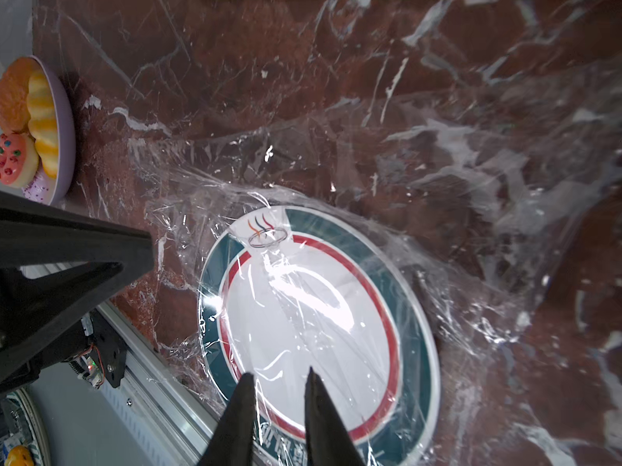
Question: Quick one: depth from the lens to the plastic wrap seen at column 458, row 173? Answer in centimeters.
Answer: 14.6 cm

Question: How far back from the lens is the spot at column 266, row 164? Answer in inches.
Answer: 7.7 in

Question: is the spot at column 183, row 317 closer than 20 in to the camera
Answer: yes

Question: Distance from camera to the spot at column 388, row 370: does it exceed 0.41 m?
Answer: no

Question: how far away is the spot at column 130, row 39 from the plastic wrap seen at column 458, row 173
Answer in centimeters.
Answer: 32.8 cm

